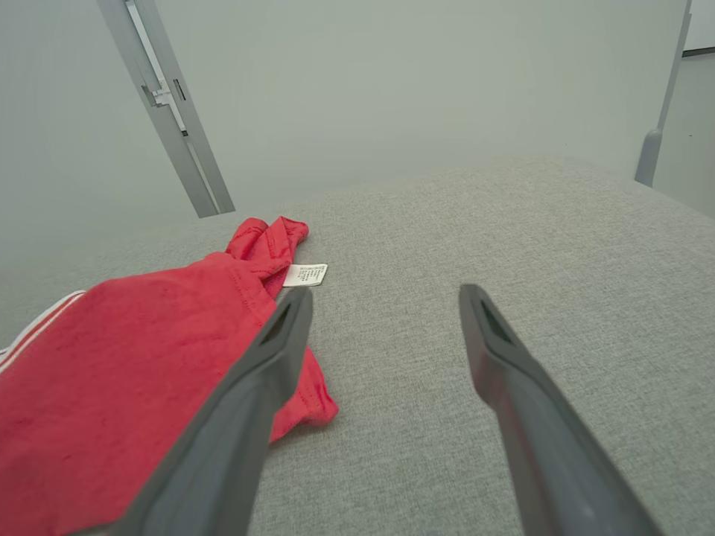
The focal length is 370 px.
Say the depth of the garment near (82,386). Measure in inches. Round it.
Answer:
8in or so.
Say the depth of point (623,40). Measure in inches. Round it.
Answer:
26in or so.
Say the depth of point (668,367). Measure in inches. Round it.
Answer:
7in or so.
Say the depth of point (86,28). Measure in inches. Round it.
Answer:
23in or so.
